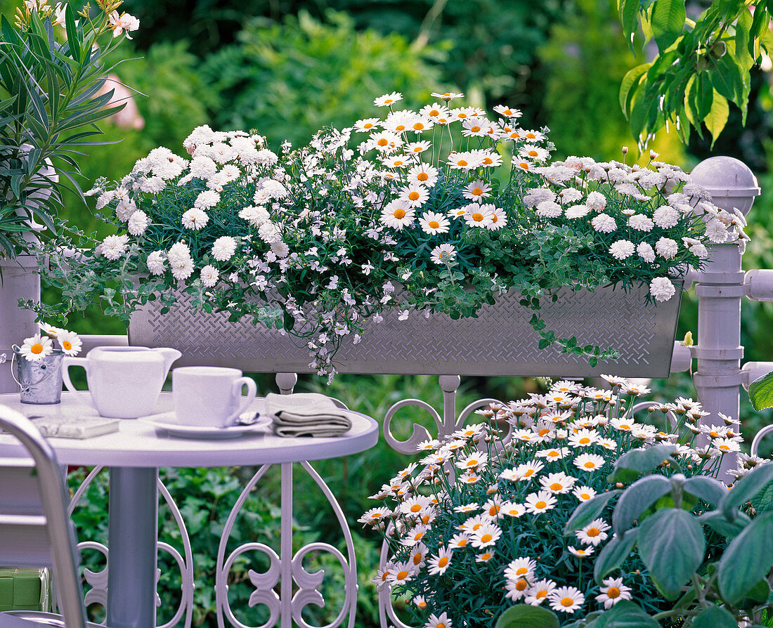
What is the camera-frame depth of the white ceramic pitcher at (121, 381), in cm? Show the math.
Edge pixels: (61, 370), (167, 375)
Physical size across the view ≈ 13.2 cm
Size in pixels = √((167 − 61)² + (375 − 370)²) = 106 px
Focal length ≈ 2330 px
Depth = focal length × physical size ÷ size in pixels = 2330 × 13.2 ÷ 106 = 290.2 cm
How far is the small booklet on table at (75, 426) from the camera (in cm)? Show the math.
Edge pixels: (32, 422), (119, 424)
Physical size across the view ≈ 10.4 cm
Size in pixels = √((119 − 32)² + (424 − 422)²) = 87 px
Depth = focal length × physical size ÷ size in pixels = 2330 × 10.4 ÷ 87 = 278.5 cm
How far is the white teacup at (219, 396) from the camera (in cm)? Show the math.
Edge pixels: (172, 395), (255, 395)
Physical size across the view ≈ 10.0 cm
Size in pixels = 255 − 172 = 83 px
Depth = focal length × physical size ÷ size in pixels = 2330 × 10.0 ÷ 83 = 280.7 cm
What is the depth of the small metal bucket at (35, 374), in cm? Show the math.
Edge pixels: (53, 350), (53, 404)
Physical size across the view ≈ 6.9 cm
Size in pixels = 404 − 350 = 54 px
Depth = focal length × physical size ÷ size in pixels = 2330 × 6.9 ÷ 54 = 297.7 cm
